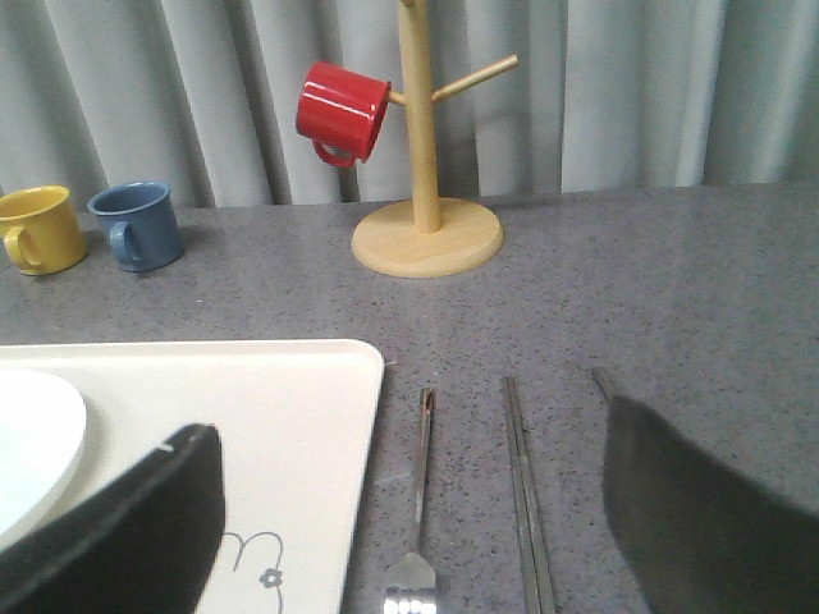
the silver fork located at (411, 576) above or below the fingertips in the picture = Below
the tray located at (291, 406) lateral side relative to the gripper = Left
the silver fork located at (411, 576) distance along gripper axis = 153mm
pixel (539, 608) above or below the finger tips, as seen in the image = Below
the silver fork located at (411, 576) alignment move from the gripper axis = Left: 1mm / down: 177mm
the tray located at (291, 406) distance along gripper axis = 279mm
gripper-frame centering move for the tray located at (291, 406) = Left: 84mm / down: 154mm
